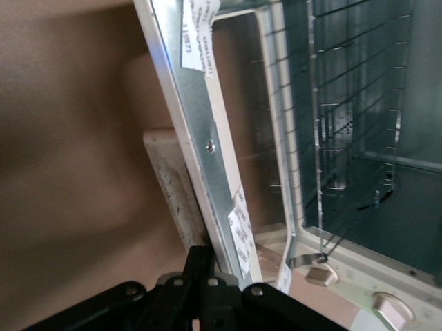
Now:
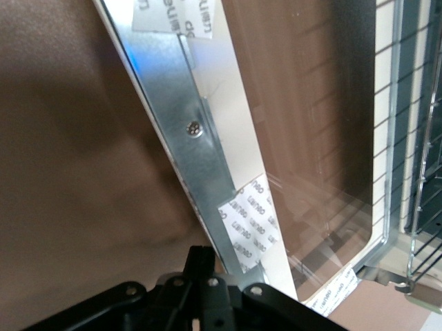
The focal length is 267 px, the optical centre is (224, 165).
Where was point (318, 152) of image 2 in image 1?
hidden
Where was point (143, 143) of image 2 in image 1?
[93, 150]
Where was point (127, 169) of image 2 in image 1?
[80, 170]
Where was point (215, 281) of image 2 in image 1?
on the gripper
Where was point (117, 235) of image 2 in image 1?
[69, 220]
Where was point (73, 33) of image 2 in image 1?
[47, 75]
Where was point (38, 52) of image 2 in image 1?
[22, 86]
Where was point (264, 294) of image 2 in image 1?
on the gripper
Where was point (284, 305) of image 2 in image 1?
on the gripper
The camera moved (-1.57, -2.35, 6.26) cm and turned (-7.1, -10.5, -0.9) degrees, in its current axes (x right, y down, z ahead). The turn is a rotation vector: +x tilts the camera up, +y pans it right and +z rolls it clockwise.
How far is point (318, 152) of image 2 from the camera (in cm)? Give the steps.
In image 1: hidden, so can't triangulate
Depth ≈ 20.7 cm
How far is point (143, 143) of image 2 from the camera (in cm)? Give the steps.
In image 1: (93, 150)
Lens distortion: small
Without the rotation = (93, 150) rotated by (7.1, 10.5, 0.9) degrees = (148, 117)
Disparity in y = 117 - 143 = -26 px
Pixels from centre = 117 - 165 = -48 px
Depth = (focal length * move down - pixels from centre * move ahead) / disparity = (267 * (-2.35) - (-48) * 6.26) / (-26) = (-627.45 - (-300.48)) / (-26) = -326.97 / (-26) = 12.6 cm
